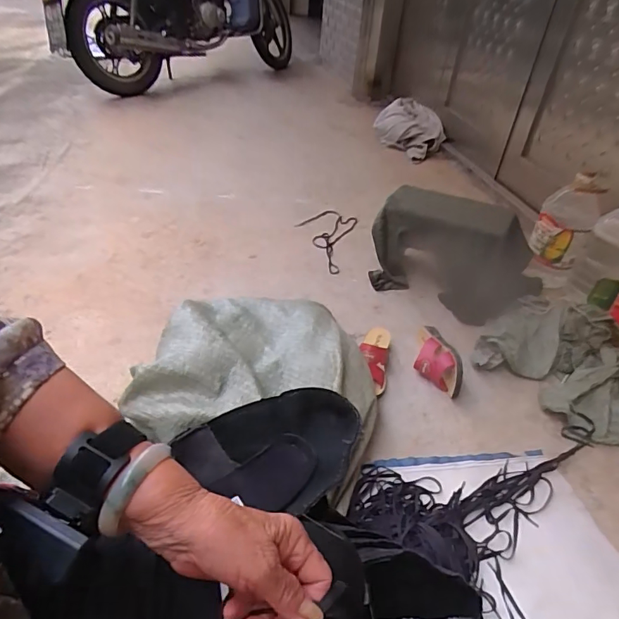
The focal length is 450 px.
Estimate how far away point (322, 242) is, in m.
1.54
